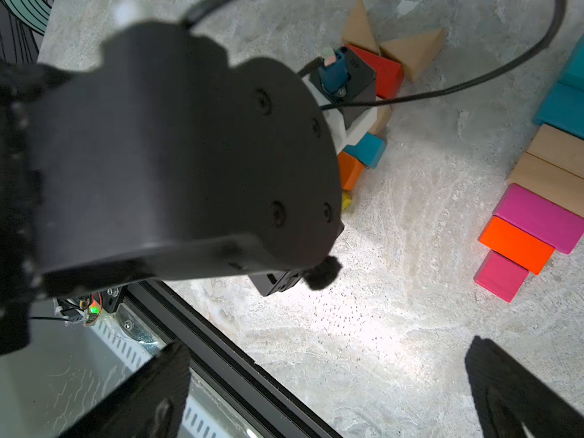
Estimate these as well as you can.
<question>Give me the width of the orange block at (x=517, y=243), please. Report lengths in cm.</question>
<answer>2.4</answer>
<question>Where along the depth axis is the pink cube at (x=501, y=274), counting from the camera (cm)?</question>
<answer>24.3</answer>
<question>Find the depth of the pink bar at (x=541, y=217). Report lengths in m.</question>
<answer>0.234</answer>
